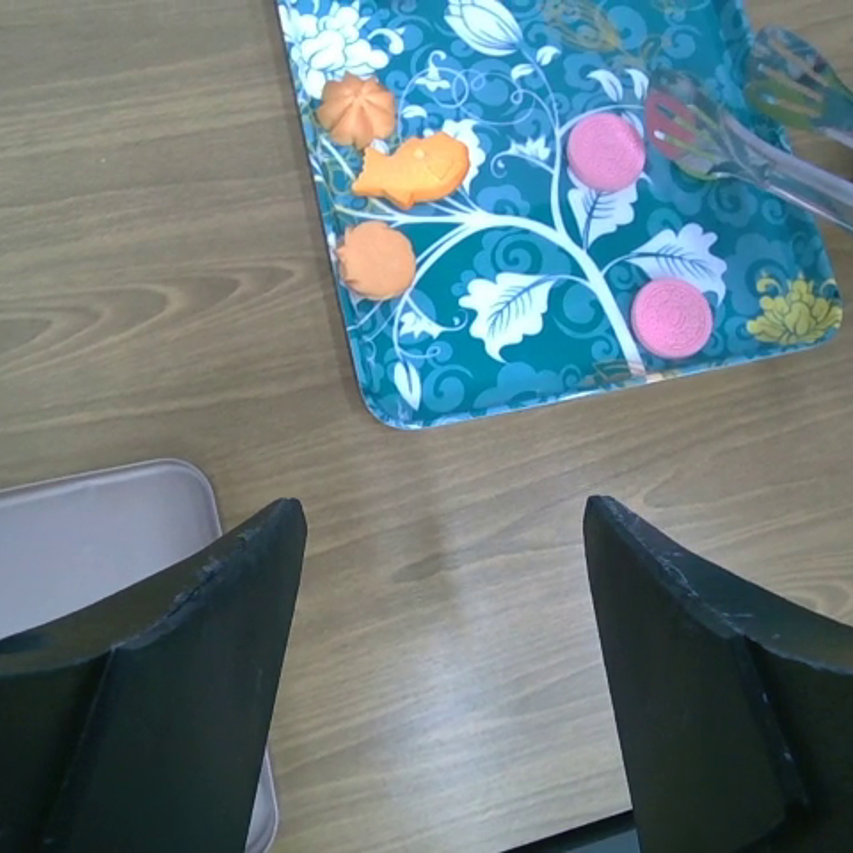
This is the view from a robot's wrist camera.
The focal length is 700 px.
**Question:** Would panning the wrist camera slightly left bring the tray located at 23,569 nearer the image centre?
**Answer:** Yes.

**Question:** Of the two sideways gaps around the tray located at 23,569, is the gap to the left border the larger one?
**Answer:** No.

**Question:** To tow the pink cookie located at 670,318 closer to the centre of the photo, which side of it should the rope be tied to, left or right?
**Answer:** Left.

